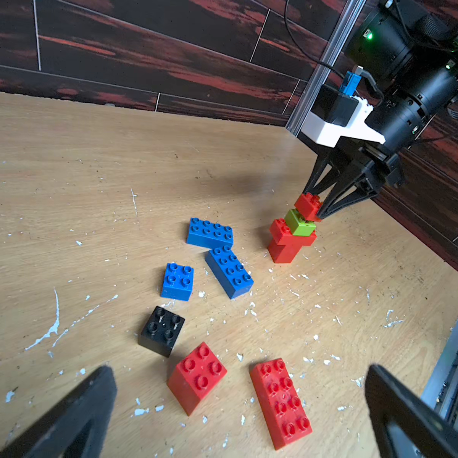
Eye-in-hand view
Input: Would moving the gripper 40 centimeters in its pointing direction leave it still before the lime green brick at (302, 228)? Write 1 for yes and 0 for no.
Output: 0
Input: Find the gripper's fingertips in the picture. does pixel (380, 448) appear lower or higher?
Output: Lower
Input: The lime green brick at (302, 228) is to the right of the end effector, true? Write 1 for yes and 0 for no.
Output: 1
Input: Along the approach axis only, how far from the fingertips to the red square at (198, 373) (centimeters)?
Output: Approximately 7.3 centimeters
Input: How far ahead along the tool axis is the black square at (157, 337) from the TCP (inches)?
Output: Approximately 4.1 inches
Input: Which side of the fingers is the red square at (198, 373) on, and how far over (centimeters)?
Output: Left by 2.6 centimeters
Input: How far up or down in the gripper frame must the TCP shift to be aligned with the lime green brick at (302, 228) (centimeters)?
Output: Down by 6.6 centimeters
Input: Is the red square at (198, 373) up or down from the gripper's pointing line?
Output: Down
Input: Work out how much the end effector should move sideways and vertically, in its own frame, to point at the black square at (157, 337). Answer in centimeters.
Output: Left by 6.6 centimeters; down by 9.8 centimeters
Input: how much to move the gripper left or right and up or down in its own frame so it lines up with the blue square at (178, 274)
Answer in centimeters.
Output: Left by 5.8 centimeters; down by 8.1 centimeters
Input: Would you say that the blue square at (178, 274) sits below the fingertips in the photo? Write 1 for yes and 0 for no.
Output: 0
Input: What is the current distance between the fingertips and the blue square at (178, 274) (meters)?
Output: Approximately 0.198 meters
